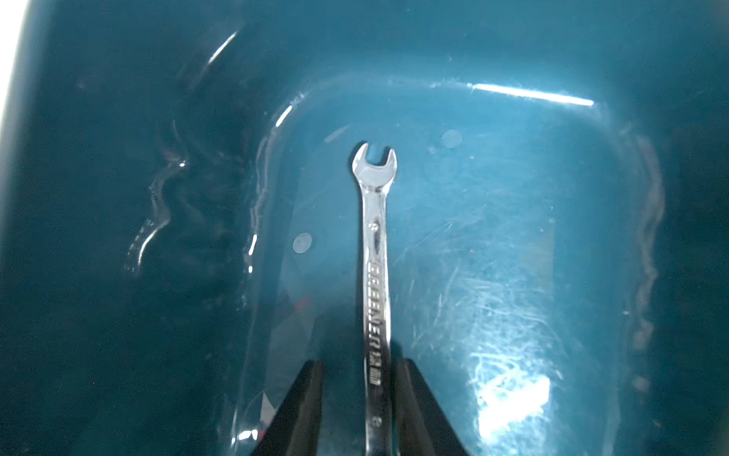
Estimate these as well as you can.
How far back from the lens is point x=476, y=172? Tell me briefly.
It's roughly 9.6 cm from the lens.
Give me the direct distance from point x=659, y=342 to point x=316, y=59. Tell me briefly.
That's roughly 14.8 cm.
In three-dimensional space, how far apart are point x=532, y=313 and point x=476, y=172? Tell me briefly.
They're about 5.0 cm apart.
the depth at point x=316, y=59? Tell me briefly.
9.7 cm or so.
